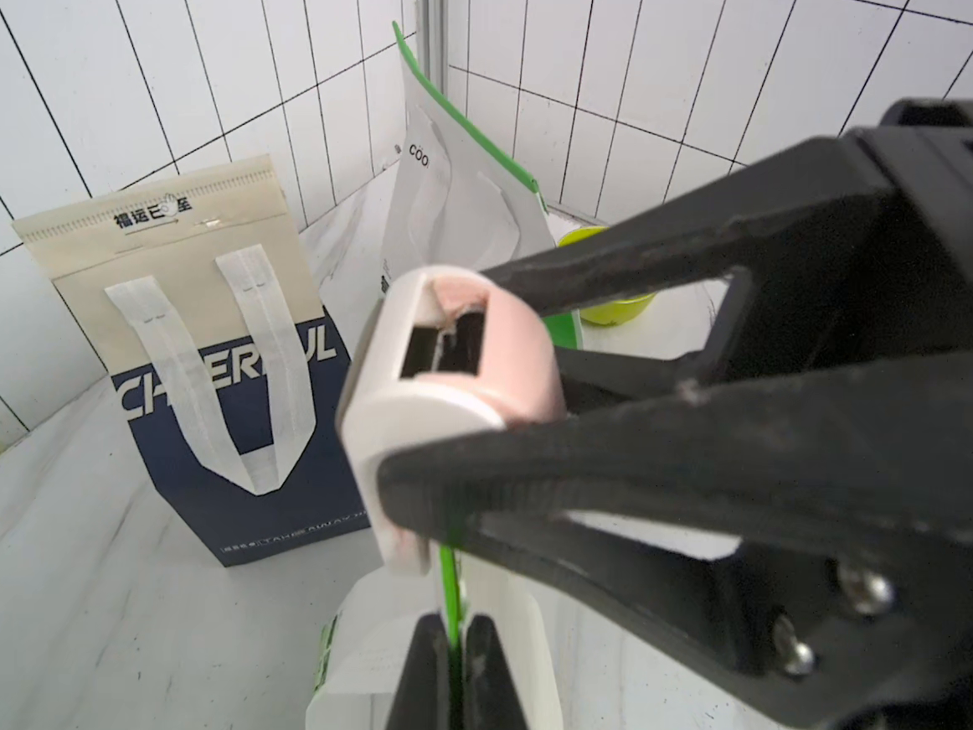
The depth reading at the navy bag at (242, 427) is 32.8 centimeters.
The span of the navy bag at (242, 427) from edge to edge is 12.4 centimeters.
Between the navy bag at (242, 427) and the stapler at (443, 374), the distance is 27.3 centimeters.
